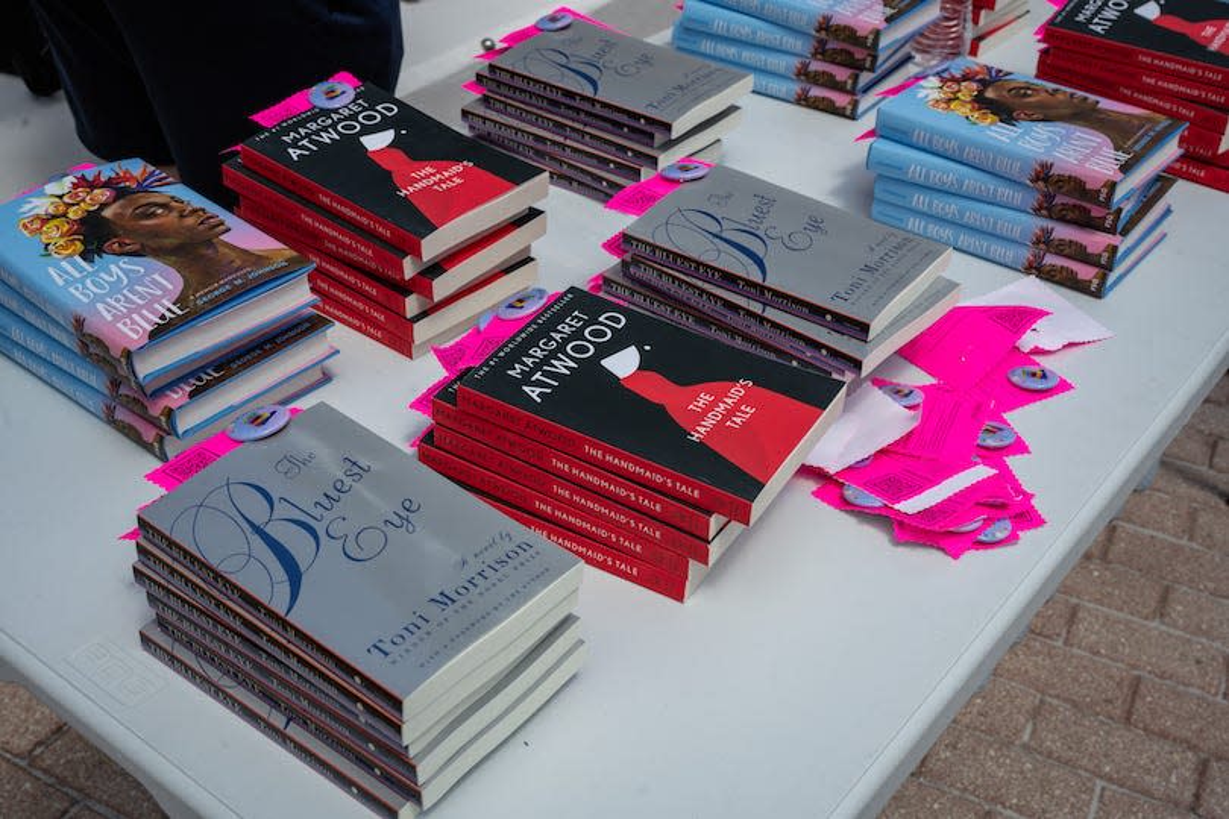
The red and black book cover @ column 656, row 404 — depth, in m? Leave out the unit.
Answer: 1.1
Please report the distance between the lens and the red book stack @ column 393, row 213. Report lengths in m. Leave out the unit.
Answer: 1.2
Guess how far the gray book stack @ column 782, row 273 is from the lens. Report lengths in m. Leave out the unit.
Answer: 1.2
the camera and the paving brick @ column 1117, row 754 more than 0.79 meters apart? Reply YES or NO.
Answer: YES
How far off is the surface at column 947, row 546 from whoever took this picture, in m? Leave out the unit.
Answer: 1.1
